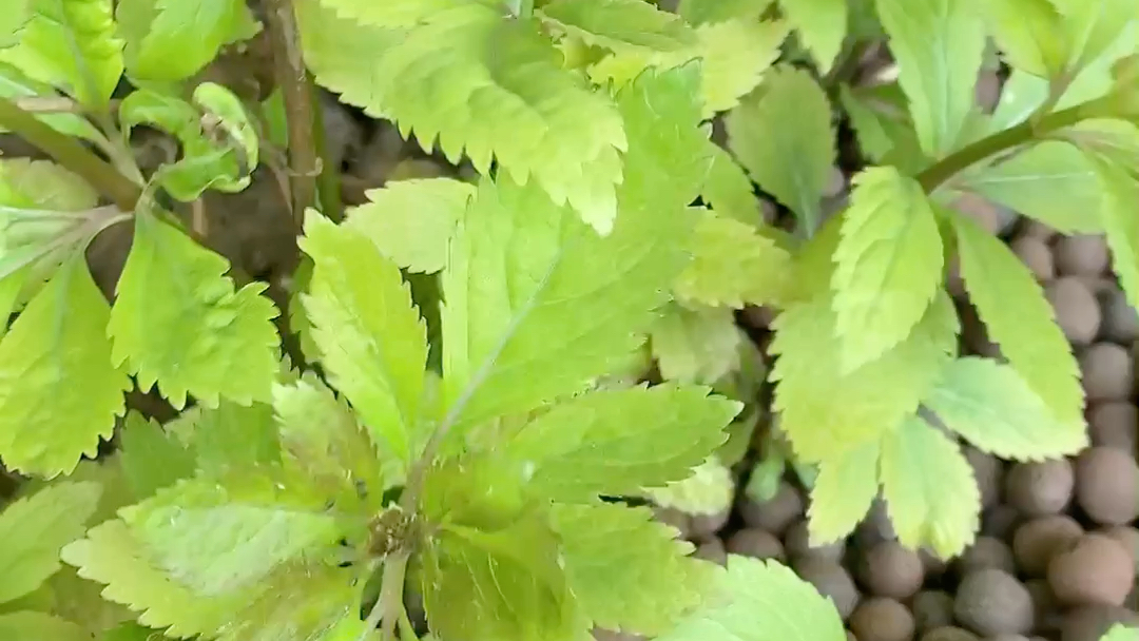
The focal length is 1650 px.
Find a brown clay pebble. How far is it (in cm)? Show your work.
Location: (773, 510)
Edge pixels: (744, 518), (802, 501)
Apparent span = sqrt((802 - 744)^2 + (518 - 501)^2) = 60 px
True span ≈ 1.5 cm
Distance from the camera = focal length * true span / apparent span = 1650 * 1.5 / 60 = 41.2 cm
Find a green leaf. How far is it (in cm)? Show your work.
Location: (568, 271)
Edge pixels: (452, 431), (695, 70)
Apparent span = sqrt((695 - 452)^2 + (431 - 70)^2) = 435 px
True span ≈ 7.0 cm
Distance from the camera = focal length * true span / apparent span = 1650 * 7.0 / 435 = 26.6 cm
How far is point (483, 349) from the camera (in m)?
0.27
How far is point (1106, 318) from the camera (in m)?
0.43
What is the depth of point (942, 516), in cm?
36.9
